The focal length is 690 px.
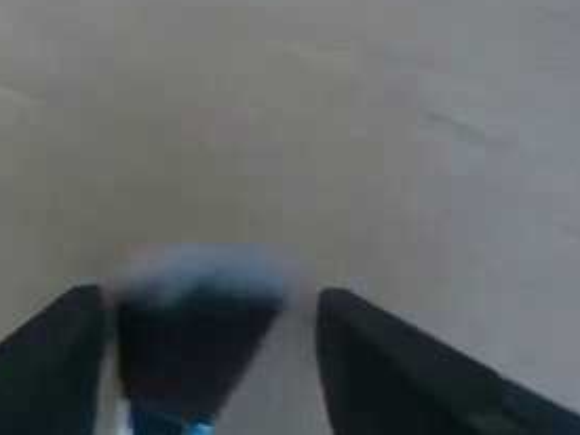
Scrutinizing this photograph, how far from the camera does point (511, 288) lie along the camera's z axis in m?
0.129

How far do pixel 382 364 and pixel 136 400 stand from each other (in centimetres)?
4.3

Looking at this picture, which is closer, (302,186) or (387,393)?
(387,393)

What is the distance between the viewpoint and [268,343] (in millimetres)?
117

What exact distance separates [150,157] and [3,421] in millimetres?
59

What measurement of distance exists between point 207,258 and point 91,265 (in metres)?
0.019

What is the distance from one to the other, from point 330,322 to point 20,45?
65 mm

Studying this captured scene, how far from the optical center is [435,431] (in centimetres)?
7.8

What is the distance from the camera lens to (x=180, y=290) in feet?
0.371

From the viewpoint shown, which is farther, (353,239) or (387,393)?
(353,239)

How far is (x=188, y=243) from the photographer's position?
0.373 ft

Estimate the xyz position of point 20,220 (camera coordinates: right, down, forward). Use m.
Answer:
(-0.044, 0.001, 0.106)

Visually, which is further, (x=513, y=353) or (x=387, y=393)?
(x=513, y=353)

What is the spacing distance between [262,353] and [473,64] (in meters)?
0.061

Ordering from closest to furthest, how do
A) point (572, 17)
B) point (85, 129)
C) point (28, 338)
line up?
point (28, 338) < point (85, 129) < point (572, 17)

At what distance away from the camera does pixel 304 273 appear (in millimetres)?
119

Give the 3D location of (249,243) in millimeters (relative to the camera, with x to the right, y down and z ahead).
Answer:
(-7, 4, 117)

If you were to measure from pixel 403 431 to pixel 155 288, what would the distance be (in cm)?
4.7

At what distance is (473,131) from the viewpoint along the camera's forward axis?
126 mm

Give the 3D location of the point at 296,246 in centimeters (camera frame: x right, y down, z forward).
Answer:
(0.1, 0.5, 11.9)

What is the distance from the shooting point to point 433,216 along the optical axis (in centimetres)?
12.5

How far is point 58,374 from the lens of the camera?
0.241ft

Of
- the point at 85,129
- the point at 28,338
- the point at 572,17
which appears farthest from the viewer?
the point at 572,17
